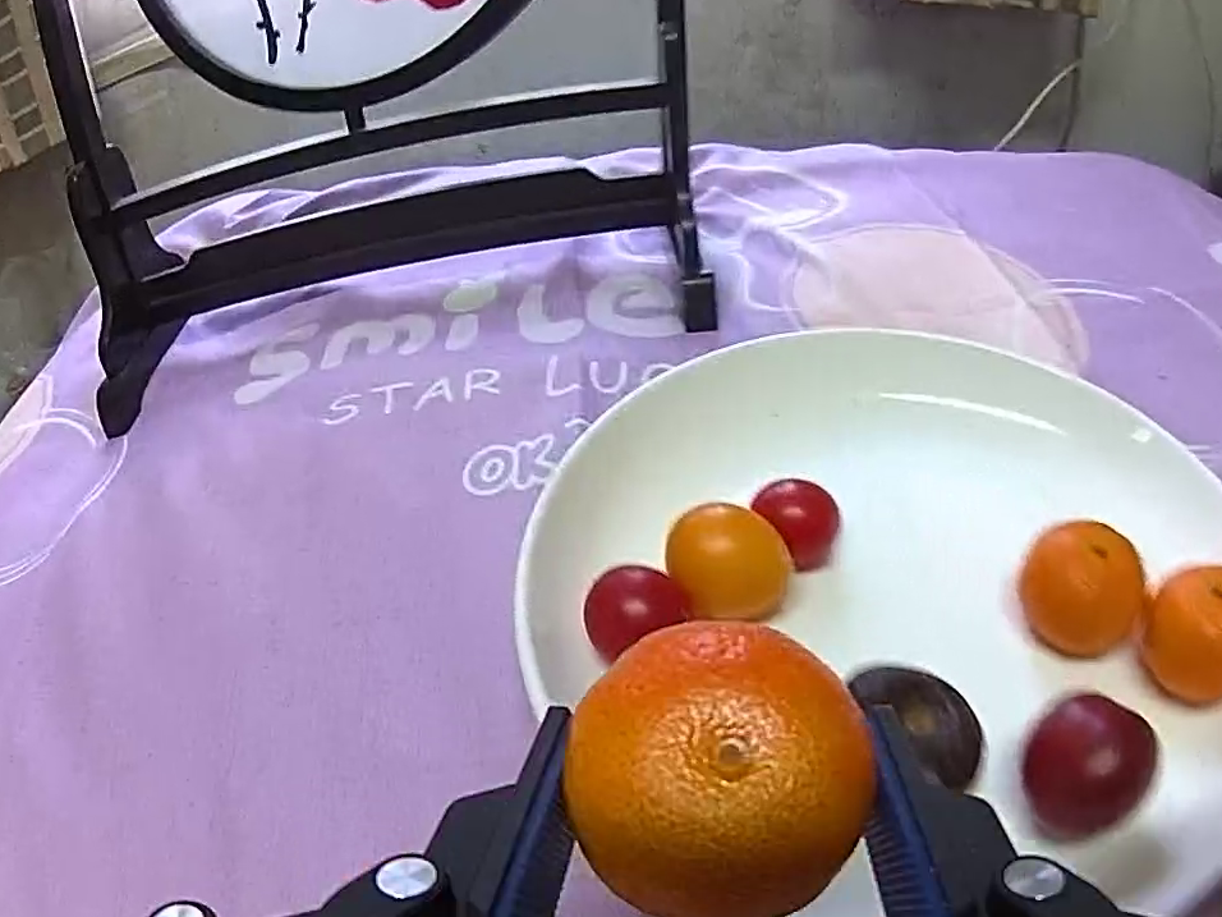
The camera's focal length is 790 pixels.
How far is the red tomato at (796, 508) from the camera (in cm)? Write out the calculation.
Physical size ≈ 2.9 cm
Endpoints: (776, 481), (829, 553)
Apparent size = √((829 - 776)² + (553 - 481)²) = 89 px
Depth = focal length · physical size / apparent size = 790 · 2.9 / 89 = 25.7 cm
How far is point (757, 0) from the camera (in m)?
0.84
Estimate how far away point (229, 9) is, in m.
0.29
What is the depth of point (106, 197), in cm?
31.9
